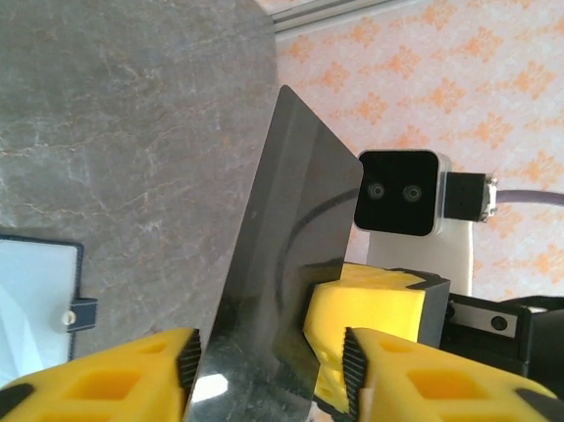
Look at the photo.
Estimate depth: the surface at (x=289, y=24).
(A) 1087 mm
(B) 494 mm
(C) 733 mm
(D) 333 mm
(C) 733 mm
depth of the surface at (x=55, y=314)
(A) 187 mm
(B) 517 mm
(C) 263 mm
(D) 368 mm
(C) 263 mm
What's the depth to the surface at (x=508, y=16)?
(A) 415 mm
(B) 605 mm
(B) 605 mm
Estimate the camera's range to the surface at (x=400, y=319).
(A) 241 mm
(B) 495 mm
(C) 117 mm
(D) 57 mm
(C) 117 mm
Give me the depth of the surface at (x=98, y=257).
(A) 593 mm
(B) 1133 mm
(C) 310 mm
(C) 310 mm
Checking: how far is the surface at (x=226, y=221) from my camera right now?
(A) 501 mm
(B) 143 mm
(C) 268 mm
(A) 501 mm
